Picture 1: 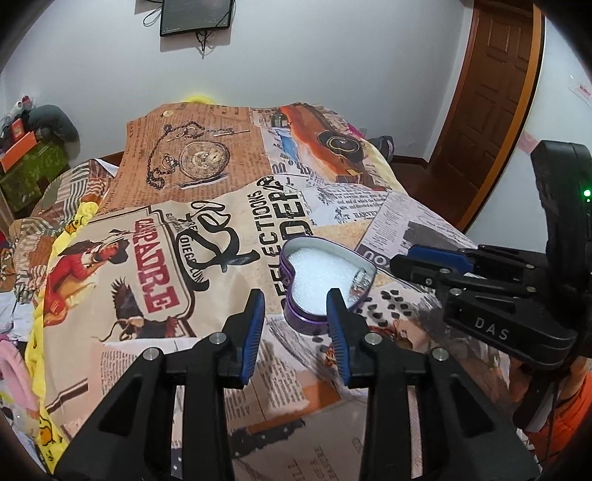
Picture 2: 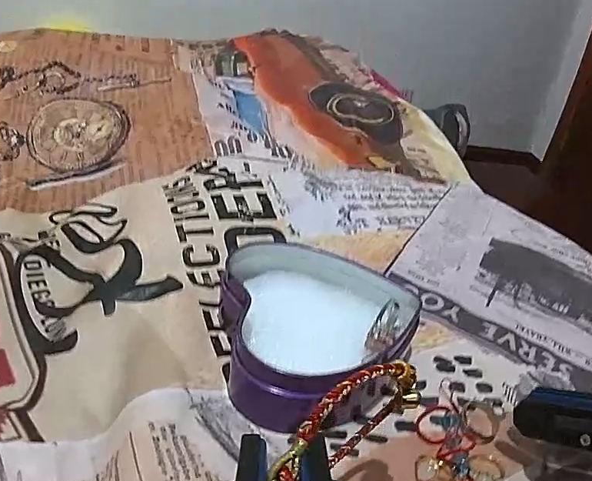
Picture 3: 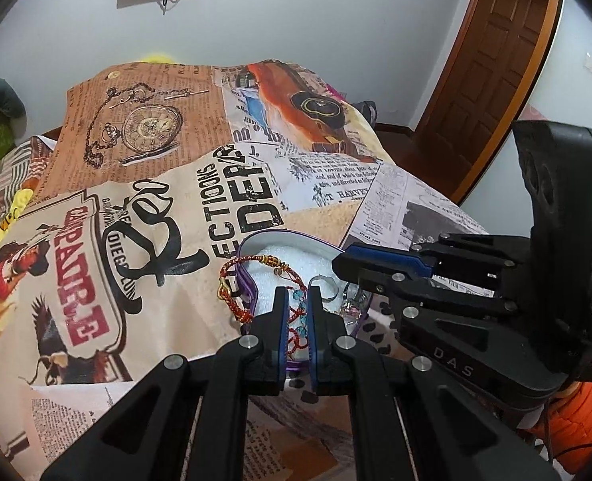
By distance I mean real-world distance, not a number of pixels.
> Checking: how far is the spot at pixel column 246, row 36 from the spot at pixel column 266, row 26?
12.4 cm
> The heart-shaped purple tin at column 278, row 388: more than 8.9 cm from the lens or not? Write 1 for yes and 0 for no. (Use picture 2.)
1
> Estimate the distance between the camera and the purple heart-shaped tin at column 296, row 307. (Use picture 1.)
17.9 cm
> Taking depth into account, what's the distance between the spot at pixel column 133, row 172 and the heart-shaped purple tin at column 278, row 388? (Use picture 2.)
38.5 cm
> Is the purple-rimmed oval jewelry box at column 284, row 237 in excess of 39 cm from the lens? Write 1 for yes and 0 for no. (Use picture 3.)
0
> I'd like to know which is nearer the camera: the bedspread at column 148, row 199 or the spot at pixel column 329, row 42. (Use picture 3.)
the bedspread at column 148, row 199
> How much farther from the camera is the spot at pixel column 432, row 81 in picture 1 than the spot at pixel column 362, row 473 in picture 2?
116.6 cm
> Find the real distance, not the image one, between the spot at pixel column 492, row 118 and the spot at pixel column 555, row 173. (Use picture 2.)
41.5 cm
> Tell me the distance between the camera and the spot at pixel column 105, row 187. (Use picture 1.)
60.9 cm
